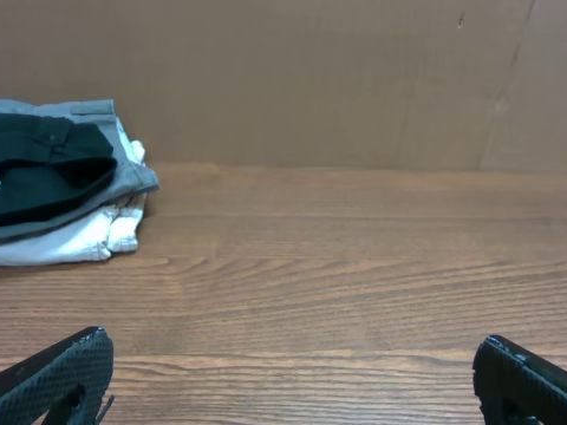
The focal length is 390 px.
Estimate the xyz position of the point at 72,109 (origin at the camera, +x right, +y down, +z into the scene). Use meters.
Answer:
(-0.260, -0.128, 0.481)

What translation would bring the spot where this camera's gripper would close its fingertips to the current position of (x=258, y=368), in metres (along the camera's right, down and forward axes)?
(-0.021, 0.082, 0.190)

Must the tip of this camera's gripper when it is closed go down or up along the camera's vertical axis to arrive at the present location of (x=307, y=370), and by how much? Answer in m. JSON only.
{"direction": "down", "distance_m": 0.084}

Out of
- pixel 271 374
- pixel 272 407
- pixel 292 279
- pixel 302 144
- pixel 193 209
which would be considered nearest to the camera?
pixel 272 407

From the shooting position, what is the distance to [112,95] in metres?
0.55

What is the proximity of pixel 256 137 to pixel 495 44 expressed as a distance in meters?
0.37

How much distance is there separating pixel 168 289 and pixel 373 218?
0.862 feet

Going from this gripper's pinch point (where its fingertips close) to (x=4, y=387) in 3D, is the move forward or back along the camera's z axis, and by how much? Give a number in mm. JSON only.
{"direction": "back", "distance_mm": 31}

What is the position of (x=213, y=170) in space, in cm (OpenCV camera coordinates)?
(-10.5, -6.3, 58.3)

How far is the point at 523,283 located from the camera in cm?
38.3

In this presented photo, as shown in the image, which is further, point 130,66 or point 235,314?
point 130,66

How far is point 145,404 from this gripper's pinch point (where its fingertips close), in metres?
0.21

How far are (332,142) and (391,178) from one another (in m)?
0.11

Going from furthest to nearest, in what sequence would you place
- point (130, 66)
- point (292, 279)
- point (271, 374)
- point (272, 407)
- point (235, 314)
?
point (130, 66) > point (292, 279) > point (235, 314) > point (271, 374) > point (272, 407)

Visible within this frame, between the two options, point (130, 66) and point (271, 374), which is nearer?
point (271, 374)

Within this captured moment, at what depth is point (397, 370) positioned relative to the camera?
28.8 cm

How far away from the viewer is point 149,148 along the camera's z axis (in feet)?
1.94

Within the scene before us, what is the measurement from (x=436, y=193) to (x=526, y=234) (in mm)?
133

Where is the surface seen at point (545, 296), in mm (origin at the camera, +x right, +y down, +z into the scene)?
(259, 84, 366)

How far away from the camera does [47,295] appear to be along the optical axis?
34.0cm

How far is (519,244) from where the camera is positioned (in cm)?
44.6

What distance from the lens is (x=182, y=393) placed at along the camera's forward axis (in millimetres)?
265

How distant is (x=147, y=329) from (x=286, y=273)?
0.14 metres

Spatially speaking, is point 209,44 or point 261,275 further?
point 209,44

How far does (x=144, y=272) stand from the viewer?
14.76 inches

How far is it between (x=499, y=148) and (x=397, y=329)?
0.44 meters

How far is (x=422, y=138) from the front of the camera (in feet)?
1.97
